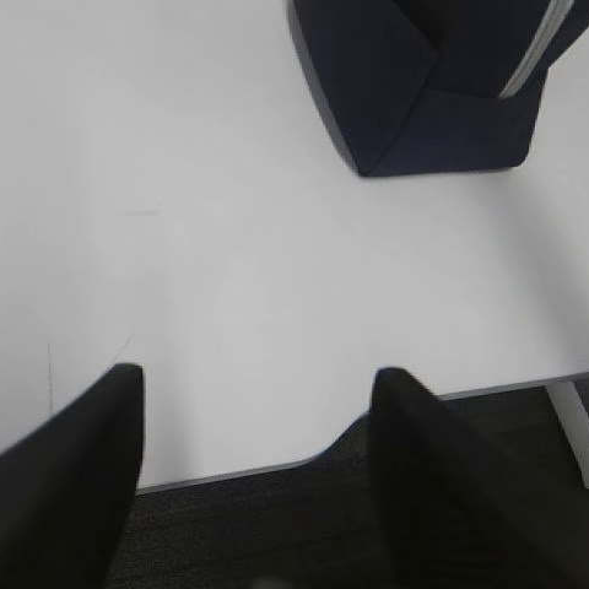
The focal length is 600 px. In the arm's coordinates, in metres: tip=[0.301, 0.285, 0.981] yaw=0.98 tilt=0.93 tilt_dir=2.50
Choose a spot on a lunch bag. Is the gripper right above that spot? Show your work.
Lunch bag: at (412, 86)
Where the gripper would land: (222, 571)
Error right in the image ≈ 0.106 m
Error up in the image ≈ 0.269 m
Image right, in the arm's axes = (cos(yaw), sin(yaw)) = (cos(0.98), sin(0.98)) = (0.557, 0.830)
Image up, in the arm's axes = (-sin(yaw), cos(yaw)) = (-0.830, 0.557)
Move = error right × image right + error up × image up = 0.106 × (0.557, 0.830) + 0.269 × (-0.830, 0.557) = (-0.164, 0.238) m
Target = tip + move = (0.301, 0.285) + (-0.164, 0.238) = (0.137, 0.523) m
Length of the move = √((-0.164)² + 0.238²) = 0.289 m
Lined up (within 0.02 m)? 0.289 ≥ 0.02, so no
